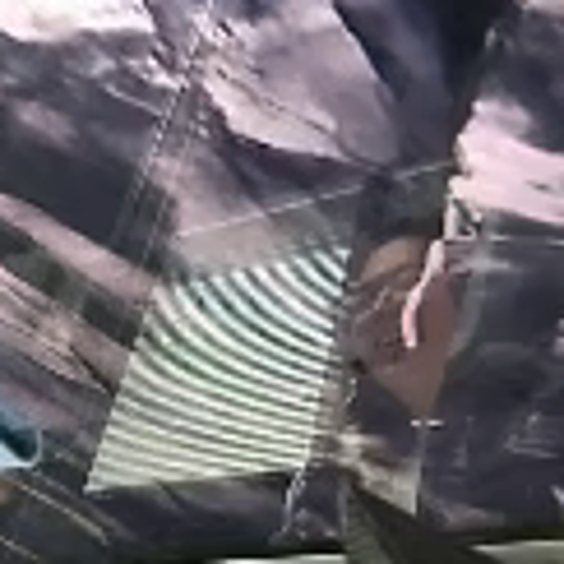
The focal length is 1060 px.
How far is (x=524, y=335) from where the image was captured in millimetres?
219

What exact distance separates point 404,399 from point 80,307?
75 mm

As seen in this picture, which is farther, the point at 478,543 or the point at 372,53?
the point at 478,543

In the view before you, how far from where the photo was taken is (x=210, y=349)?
0.239m

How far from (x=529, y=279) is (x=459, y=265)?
0.042 ft

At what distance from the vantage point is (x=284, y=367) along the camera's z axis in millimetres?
239

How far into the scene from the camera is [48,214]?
0.707 feet

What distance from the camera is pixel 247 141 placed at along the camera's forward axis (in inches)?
7.61

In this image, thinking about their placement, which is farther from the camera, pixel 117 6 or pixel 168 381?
pixel 168 381

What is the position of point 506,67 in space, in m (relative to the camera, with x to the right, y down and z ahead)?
(0.034, -0.033, 0.175)

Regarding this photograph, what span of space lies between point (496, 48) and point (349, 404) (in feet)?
0.320

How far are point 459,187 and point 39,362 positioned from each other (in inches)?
4.48

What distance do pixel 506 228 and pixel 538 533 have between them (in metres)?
0.104

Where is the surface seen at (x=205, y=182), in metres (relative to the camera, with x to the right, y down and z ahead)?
(-0.014, -0.019, 0.202)

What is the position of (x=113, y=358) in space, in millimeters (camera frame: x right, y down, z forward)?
(-40, 18, 248)

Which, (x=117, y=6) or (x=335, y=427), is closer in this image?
(x=117, y=6)

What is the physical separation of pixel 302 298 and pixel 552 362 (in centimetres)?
5.1

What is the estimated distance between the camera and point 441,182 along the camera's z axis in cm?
19.3

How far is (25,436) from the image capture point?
28.1 centimetres

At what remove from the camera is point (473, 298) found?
0.213 meters

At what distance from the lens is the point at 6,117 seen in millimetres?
198
